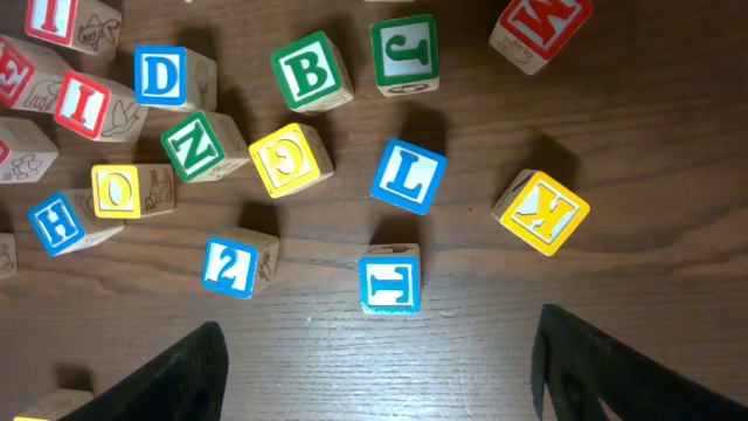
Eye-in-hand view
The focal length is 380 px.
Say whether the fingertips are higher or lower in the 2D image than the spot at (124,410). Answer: higher
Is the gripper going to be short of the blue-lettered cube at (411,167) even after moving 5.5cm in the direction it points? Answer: yes
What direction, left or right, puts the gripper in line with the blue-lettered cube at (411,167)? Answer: right
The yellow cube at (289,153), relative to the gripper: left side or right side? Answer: left
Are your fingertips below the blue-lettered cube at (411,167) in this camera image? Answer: yes
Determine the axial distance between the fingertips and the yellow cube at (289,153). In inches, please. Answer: approx. 4.5in
